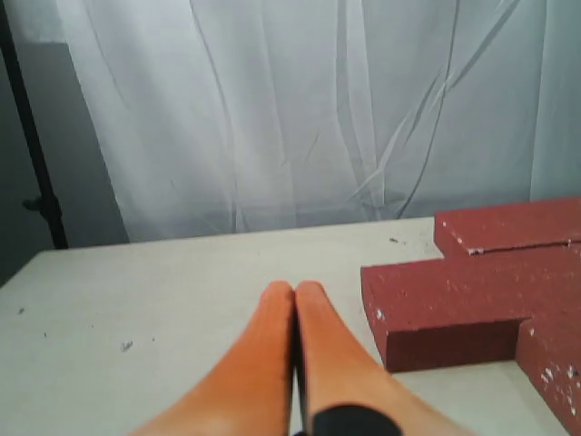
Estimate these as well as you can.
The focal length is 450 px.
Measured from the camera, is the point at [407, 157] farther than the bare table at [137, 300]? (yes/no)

yes

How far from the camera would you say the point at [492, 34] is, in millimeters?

Maybe 664 millimeters.

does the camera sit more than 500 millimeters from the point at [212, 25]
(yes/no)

yes

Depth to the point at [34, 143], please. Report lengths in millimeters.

Depth: 715 millimeters.

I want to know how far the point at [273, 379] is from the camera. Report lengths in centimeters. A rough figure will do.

Around 7 centimeters.

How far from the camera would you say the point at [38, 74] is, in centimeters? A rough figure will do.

Estimated at 71 centimeters.

